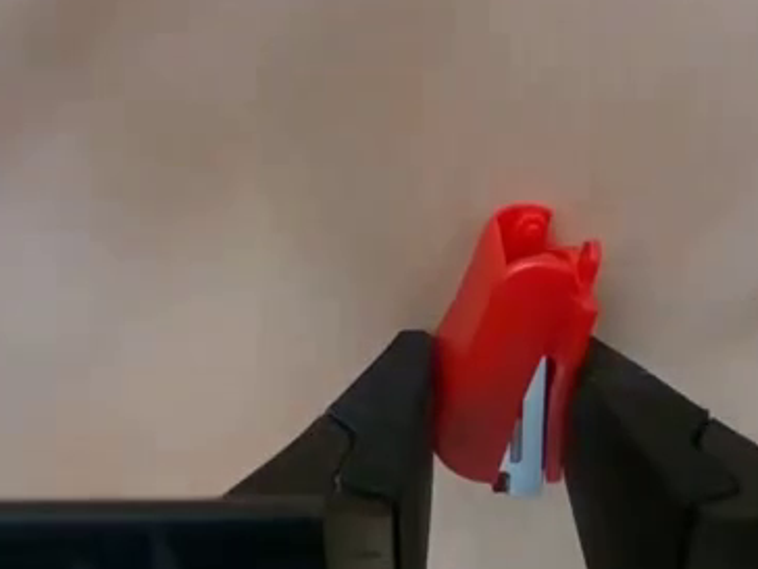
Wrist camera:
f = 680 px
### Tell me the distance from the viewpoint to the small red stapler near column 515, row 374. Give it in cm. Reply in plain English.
Relative to the camera, the small red stapler near column 515, row 374 sits at a depth of 9.1 centimeters.

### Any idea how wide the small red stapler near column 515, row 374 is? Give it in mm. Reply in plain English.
Measured across, the small red stapler near column 515, row 374 comes to 22 millimeters.

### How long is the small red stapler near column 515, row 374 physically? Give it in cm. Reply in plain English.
A ruler laid along the small red stapler near column 515, row 374 would read about 4.1 centimeters.

